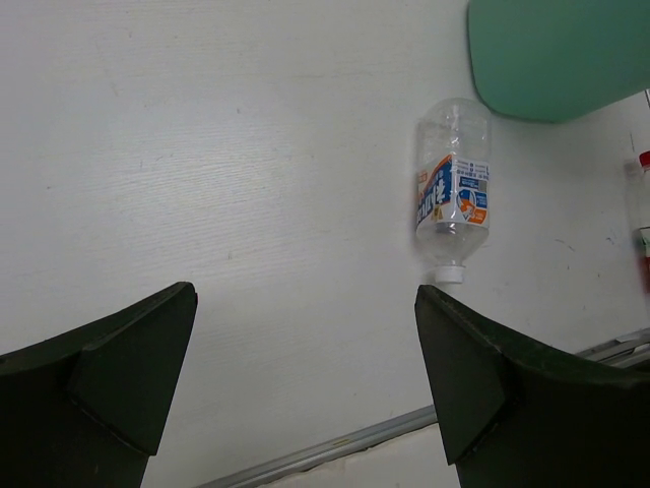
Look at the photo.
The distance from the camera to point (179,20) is 40.5 cm.
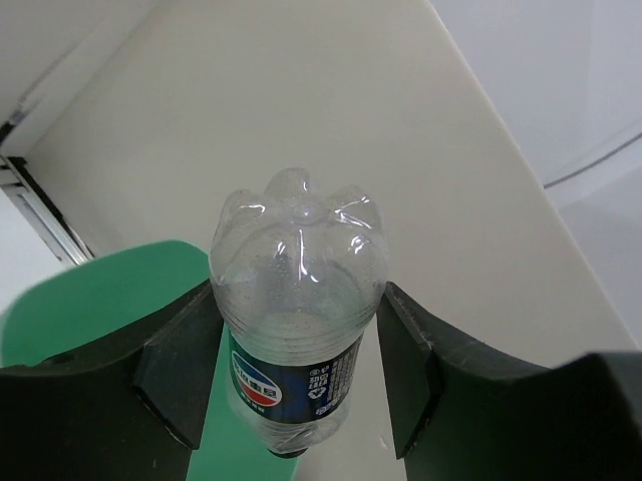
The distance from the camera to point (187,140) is 55.5 cm.
